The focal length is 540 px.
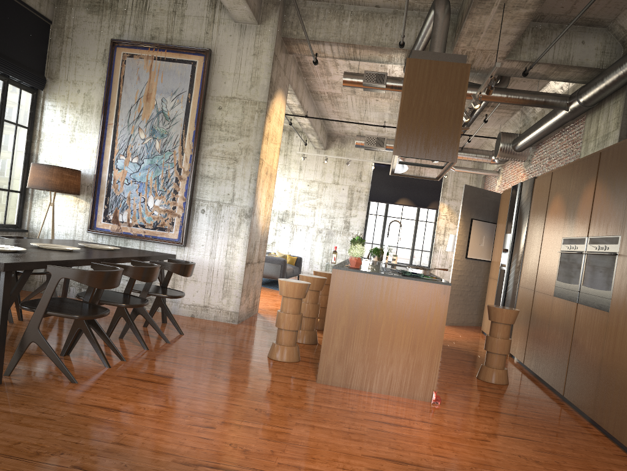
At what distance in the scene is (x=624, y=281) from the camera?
532cm

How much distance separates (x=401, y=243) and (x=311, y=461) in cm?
1605

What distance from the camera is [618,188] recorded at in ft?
18.9

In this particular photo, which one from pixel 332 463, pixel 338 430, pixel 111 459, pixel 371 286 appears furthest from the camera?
pixel 371 286

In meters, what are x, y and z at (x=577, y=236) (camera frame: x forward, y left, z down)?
(6.76, -3.28, -0.21)

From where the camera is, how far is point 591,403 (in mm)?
5678

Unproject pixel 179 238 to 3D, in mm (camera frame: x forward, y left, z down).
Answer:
(8604, 2131, -234)

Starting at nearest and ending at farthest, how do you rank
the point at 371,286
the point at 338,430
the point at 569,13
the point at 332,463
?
the point at 332,463
the point at 338,430
the point at 371,286
the point at 569,13

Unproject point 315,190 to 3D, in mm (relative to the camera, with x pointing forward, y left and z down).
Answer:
(19620, -77, -2260)

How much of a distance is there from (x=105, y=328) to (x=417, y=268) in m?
4.04

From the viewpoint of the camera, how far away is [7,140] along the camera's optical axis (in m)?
8.32

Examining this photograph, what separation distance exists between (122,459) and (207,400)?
136 cm

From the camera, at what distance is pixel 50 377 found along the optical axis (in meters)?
4.77

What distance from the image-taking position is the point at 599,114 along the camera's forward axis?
28.8 feet

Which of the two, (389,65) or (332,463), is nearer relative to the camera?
(332,463)

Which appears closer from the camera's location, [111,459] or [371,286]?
[111,459]

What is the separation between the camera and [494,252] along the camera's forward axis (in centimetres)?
1133

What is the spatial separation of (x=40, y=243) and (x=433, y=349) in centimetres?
484

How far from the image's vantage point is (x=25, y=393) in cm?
430

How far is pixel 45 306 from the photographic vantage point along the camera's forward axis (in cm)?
465

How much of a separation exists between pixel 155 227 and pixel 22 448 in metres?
5.57

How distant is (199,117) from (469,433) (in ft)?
20.0

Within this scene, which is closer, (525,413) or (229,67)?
(525,413)
